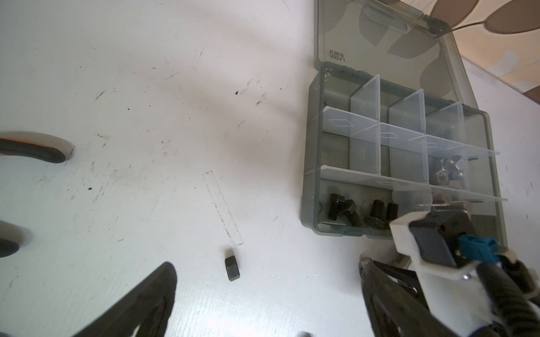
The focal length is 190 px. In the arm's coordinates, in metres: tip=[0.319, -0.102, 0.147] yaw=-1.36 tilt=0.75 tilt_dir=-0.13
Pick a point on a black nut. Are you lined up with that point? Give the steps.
Black nut: pixel (232, 268)
Spot straight below the gripper: (235, 240)
Error right in the picture ≈ -0.004 m
Error up in the picture ≈ -0.025 m
Picture right, in the arm's axes = (cos(yaw), sin(yaw)) = (cos(-1.36), sin(-1.36)) = (0.209, -0.978)
Picture up, in the arm's axes = (-sin(yaw), cos(yaw)) = (0.978, 0.209)
Move = error right × picture right + error up × picture up = -0.004 × (0.209, -0.978) + (-0.025) × (0.978, 0.209) = (-0.025, -0.001) m
New position = tip + move = (0.319, -0.102) + (-0.025, -0.001) = (0.294, -0.103) m
Length of the move = √((-0.025)² + (-0.001)²) = 0.025 m
Lined up (within 0.02 m)? 0.025 ≥ 0.02, so no
